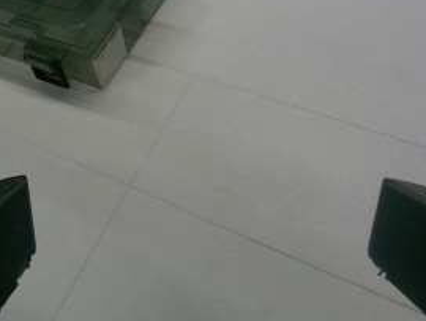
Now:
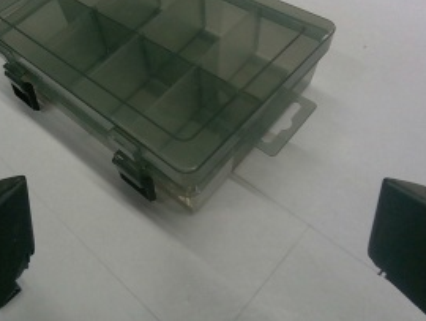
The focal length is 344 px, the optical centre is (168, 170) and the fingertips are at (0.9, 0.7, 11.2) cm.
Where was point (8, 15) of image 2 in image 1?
out of view
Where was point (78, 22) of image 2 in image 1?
out of view
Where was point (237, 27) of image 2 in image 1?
out of view
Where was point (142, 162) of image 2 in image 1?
[46, 41]
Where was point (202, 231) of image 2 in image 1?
[113, 100]
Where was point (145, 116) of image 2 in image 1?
[48, 4]
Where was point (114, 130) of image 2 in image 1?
[16, 19]
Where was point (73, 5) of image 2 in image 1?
out of view
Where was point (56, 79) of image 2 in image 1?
out of view
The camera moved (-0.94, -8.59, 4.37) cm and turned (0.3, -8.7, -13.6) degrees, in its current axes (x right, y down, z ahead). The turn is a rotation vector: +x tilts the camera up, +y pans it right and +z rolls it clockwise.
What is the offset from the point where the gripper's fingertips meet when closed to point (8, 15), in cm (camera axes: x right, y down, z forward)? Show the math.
In image 1: out of view, so can't triangulate
Estimated depth: about 24.4 cm
Right of the camera = (x - centre x) * depth / focal length = (8 - 168) * 24.4 / 344 = -11.3 cm
Down from the camera = (y - centre y) * depth / focal length = (15 - 170) * 24.4 / 344 = -11.0 cm
From the fingertips = (right, down, depth) - fingertips = (-11.3, -11.0, 24.4) - (0.9, 0.7, 11.2) = (-12.2, -11.7, 13.2) cm
If I closed now, would that point be between the fingertips? no
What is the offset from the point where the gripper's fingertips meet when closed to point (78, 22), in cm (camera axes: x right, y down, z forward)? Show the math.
In image 1: out of view, so can't triangulate
Estimated depth: about 24.0 cm
Right of the camera = (x - centre x) * depth / focal length = (78 - 168) * 24.0 / 344 = -6.3 cm
Down from the camera = (y - centre y) * depth / focal length = (22 - 170) * 24.0 / 344 = -10.3 cm
From the fingertips = (right, down, depth) - fingertips = (-6.3, -10.3, 24.0) - (0.9, 0.7, 11.2) = (-7.2, -11.0, 12.8) cm
If I closed now, would that point be between the fingertips? no
